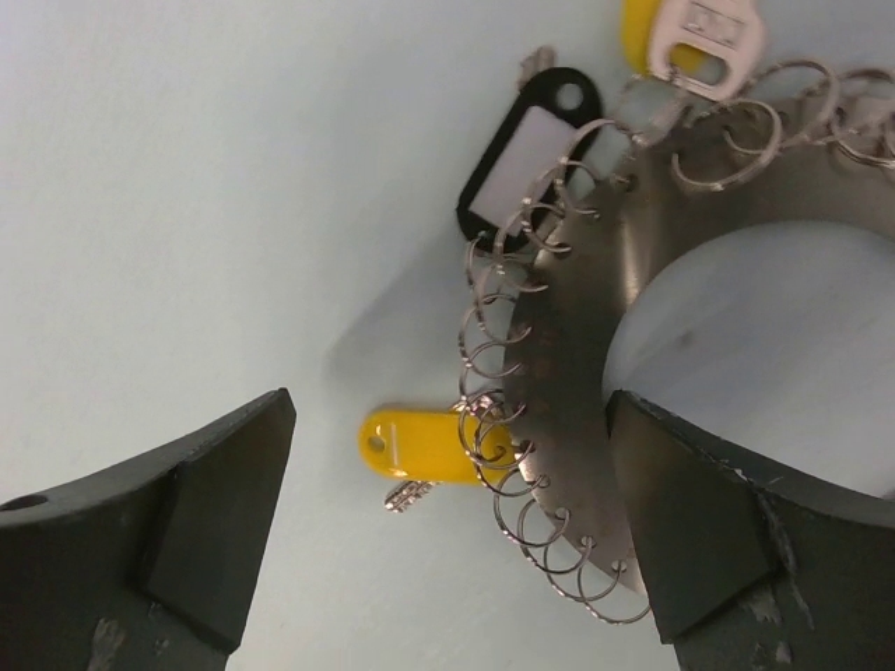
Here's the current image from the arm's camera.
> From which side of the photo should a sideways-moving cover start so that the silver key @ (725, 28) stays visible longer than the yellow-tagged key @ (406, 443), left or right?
left
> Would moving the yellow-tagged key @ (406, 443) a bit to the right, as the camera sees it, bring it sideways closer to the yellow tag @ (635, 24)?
yes
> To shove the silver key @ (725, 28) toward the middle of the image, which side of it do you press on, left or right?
right
